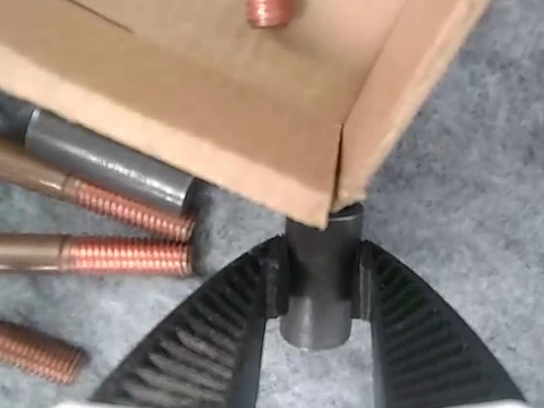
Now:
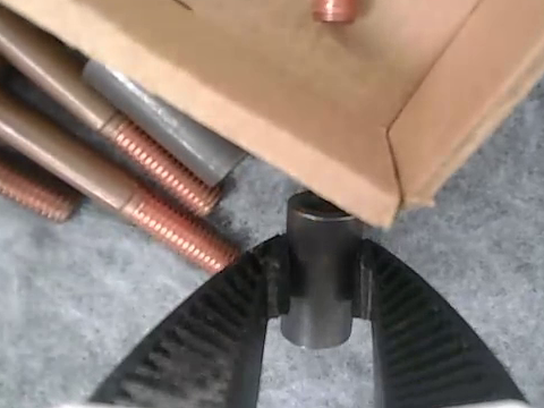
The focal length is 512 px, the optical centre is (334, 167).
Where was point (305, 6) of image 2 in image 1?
[242, 14]
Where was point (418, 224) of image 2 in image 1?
[398, 213]
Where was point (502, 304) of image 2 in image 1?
[496, 284]
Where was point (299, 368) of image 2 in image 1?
[301, 370]
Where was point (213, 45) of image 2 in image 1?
[151, 64]
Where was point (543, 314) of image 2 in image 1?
[540, 290]
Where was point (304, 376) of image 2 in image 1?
[306, 378]
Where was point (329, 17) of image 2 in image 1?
[262, 23]
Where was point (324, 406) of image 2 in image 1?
[332, 405]
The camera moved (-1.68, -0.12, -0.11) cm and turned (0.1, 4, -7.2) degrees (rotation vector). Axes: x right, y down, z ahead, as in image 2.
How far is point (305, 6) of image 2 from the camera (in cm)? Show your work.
In image 1: (242, 14)
Lens distortion: small
Without the rotation = (242, 14) rotated by (-0.1, -4, 7.2) degrees = (225, 0)
Shift in x = 225 - 305 = -80 px
Pixels from centre = 225 - 334 = -109 px
Depth = (focal length * move right - pixels from centre * move ahead) / shift = (512 * (-1.68) - (-109) * (-0.11)) / (-80) = (-860.16 - 11.99) / (-80) = -872.15 / (-80) = 10.9 cm
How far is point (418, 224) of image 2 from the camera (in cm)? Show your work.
In image 1: (398, 213)
Lens distortion: small
Without the rotation = (398, 213) rotated by (-0.1, -4, 7.2) degrees = (356, 219)
Shift in x = 356 - 418 = -62 px
Pixels from centre = 356 - 334 = 22 px
Depth = (focal length * move right - pixels from centre * move ahead) / shift = (512 * (-1.68) - 22 * (-0.11)) / (-62) = (-860.16 - (-2.42)) / (-62) = -857.74 / (-62) = 13.8 cm
